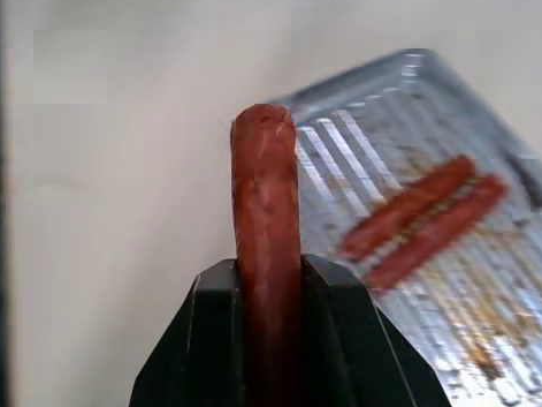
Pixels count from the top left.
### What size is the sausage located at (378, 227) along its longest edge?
approximately 3.6 inches

